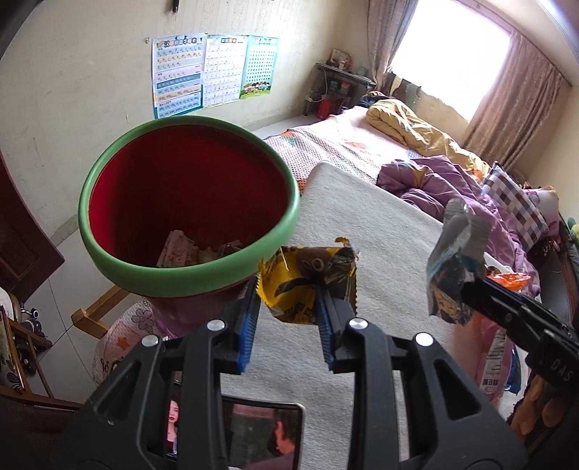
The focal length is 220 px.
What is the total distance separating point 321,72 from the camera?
2190mm

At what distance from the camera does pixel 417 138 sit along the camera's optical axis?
137.7 centimetres

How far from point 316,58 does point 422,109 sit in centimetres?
136.3

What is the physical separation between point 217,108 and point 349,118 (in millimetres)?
1014

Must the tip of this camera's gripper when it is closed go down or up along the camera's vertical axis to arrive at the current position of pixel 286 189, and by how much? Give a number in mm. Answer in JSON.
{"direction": "up", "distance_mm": 76}

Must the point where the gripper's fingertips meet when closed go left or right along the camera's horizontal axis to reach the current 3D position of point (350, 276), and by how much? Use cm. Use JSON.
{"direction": "right", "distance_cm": 3.1}

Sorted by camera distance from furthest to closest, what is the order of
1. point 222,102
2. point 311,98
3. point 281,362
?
point 311,98 > point 222,102 > point 281,362

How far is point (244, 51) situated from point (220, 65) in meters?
0.25

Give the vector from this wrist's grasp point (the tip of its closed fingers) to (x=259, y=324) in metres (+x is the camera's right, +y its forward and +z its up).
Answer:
(-0.024, 0.045, -0.047)

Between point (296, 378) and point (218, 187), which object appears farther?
point (218, 187)

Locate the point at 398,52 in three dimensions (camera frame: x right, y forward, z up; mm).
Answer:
(1271, 1715, 2016)

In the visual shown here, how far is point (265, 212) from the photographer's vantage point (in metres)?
0.29

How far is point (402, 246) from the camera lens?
10.81 inches

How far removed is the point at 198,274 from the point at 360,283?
0.540 ft

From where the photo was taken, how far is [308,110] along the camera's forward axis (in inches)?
98.12

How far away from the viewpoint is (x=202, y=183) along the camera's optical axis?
12.56 inches

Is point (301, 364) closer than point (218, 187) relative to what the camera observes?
Yes

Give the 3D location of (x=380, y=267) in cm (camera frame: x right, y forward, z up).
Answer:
(10.9, 24.4, -4.7)

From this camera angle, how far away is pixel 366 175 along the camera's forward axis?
1008 mm

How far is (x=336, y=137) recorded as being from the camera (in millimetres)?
1189

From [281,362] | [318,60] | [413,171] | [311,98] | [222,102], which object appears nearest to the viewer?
[281,362]

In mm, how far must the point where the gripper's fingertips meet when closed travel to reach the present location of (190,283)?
65

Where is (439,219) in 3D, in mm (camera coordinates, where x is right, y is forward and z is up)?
(550, 676, 30)

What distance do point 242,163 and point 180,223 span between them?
0.524ft

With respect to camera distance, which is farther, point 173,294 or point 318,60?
point 318,60

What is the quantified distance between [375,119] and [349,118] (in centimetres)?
20.7

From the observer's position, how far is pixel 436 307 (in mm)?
101
